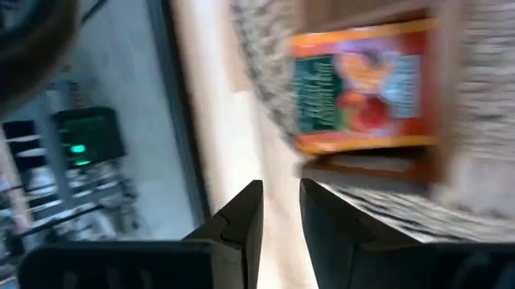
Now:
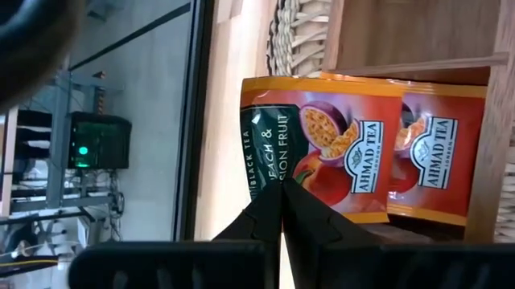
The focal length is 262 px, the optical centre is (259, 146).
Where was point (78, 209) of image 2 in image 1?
[93, 204]
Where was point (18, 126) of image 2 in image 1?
[8, 140]
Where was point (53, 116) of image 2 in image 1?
[36, 122]
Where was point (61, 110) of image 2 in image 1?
[42, 114]
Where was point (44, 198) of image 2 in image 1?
[58, 202]
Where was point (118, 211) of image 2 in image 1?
[132, 196]
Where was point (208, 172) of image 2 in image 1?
[210, 143]
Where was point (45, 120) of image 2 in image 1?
[30, 128]
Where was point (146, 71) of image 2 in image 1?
[113, 52]
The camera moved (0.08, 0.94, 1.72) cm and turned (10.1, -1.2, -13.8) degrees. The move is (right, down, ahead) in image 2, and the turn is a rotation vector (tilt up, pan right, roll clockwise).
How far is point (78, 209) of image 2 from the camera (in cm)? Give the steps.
In image 1: (93, 204)
Lens distortion: small
Without the rotation = (93, 204) rotated by (-10.1, 1.2, 13.8) degrees = (79, 210)
Parallax in x = 79 - 78 = 1 px, too small to triangulate
Estimated depth ~ 269.3 cm
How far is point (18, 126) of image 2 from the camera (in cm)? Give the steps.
In image 1: (8, 140)
Lens distortion: small
Without the rotation = (8, 140) rotated by (-10.1, 1.2, 13.8) degrees = (23, 128)
Parallax in x = 23 - 18 = 5 px, too small to triangulate
Estimated depth ~ 226.1 cm
